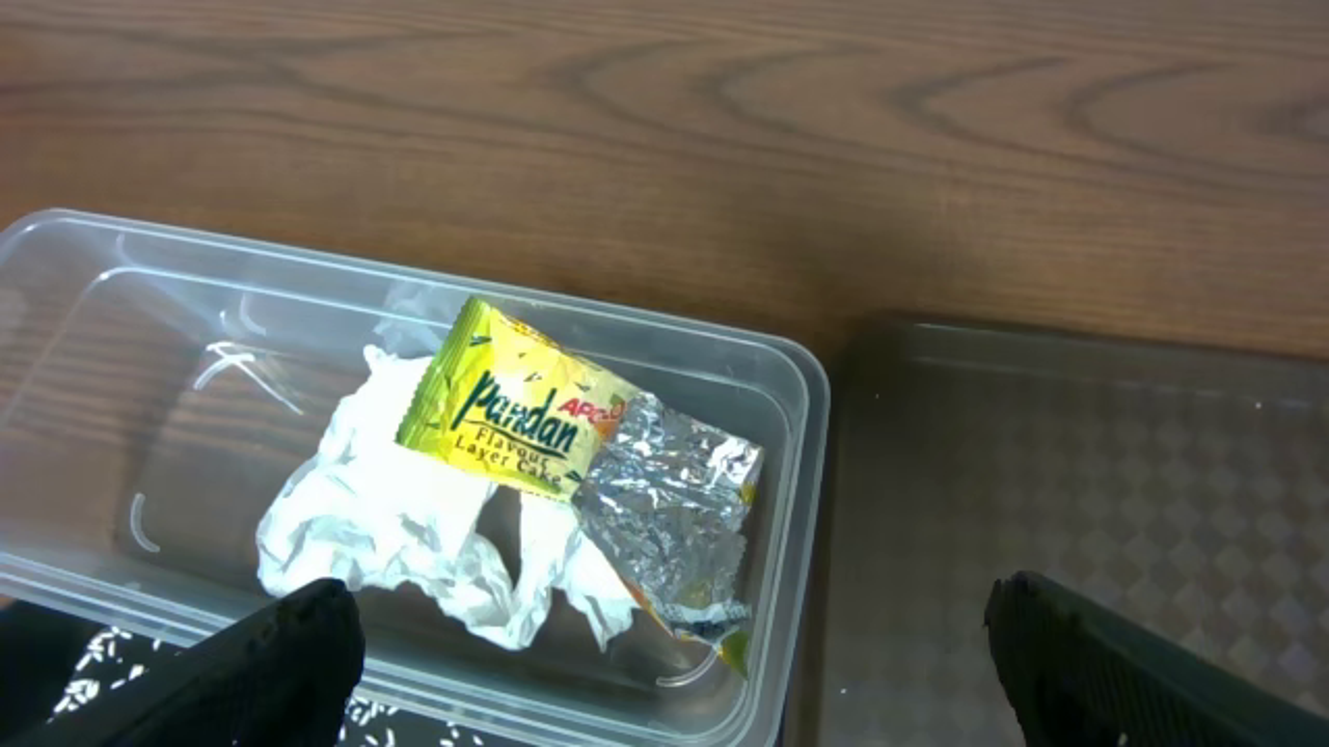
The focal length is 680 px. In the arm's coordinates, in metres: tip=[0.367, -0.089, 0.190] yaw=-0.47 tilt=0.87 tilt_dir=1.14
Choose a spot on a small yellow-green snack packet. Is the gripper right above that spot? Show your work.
Small yellow-green snack packet: pixel (513, 413)
Where the gripper would land: (682, 651)
Offset right in the image ~ -0.060 m
Offset up in the image ~ 0.076 m
Image right, in the arm's axes = (cos(yaw), sin(yaw)) = (cos(-0.47), sin(-0.47)) = (0.892, -0.453)
Image up, in the arm's axes = (-sin(yaw), cos(yaw)) = (0.453, 0.892)
Move = offset right * image right + offset up * image up = -0.060 * (0.892, -0.453) + 0.076 * (0.453, 0.892) = (-0.019, 0.095) m
Target = tip + move = (0.367, -0.089) + (-0.019, 0.095) = (0.348, 0.006) m
Distance to move = sqrt((-0.019)**2 + 0.095**2) = 0.097 m
Lined up (within 0.02 m)? 0.097 >= 0.02, so no
